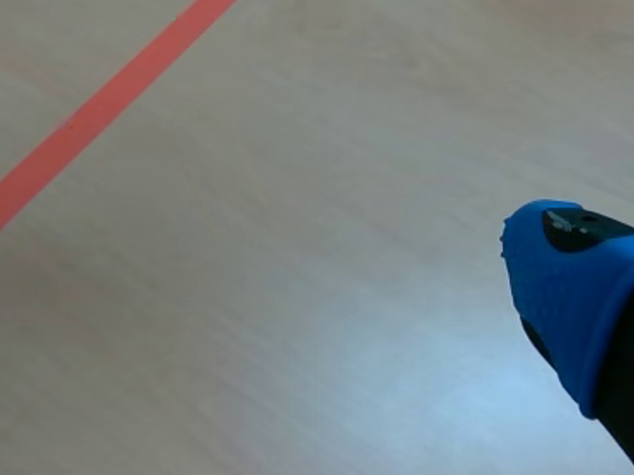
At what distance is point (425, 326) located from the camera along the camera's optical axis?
1.097 ft

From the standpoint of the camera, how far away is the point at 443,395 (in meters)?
0.319

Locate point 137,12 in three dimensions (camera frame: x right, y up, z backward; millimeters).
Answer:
(-112, 140, -404)

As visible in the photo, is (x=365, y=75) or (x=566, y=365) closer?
(x=566, y=365)

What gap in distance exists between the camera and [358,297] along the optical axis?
336 mm

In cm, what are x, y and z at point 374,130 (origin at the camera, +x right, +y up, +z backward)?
(3.3, 6.3, -38.7)

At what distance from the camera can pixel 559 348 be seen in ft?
0.335

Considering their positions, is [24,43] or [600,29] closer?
[24,43]

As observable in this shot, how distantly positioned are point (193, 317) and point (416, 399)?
0.111 m

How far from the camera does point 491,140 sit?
397 mm

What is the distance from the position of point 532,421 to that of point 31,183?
10.79 inches

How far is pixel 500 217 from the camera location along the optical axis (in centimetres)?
37.2

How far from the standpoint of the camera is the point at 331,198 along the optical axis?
1.183ft

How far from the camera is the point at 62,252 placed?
1.055 ft

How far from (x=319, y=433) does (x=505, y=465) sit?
0.086m

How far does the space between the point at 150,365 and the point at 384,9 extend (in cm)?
27.6

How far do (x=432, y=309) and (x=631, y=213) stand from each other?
0.465ft

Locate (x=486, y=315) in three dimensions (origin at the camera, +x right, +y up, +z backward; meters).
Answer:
(0.086, -0.039, -0.343)

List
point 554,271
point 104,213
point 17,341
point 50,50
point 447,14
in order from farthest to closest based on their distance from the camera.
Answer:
point 447,14
point 50,50
point 104,213
point 17,341
point 554,271

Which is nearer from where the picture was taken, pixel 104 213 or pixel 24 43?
pixel 104 213

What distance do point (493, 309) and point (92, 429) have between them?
0.658 feet

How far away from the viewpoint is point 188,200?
13.63 inches

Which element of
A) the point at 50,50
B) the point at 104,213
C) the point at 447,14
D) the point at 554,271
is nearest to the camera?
the point at 554,271
